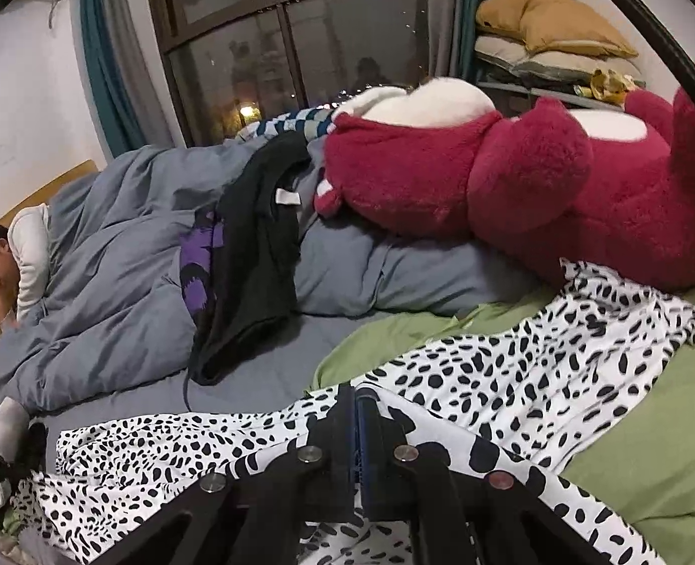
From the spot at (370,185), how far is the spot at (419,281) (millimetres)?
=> The distance is about 140 mm.
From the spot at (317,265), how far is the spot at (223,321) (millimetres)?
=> The distance is about 152 mm.
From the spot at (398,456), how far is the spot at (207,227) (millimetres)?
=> The distance is about 424 mm.
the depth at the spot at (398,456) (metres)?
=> Close to 0.07 m.
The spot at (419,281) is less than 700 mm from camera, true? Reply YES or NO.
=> YES
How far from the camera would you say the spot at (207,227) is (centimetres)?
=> Approximately 41 cm.
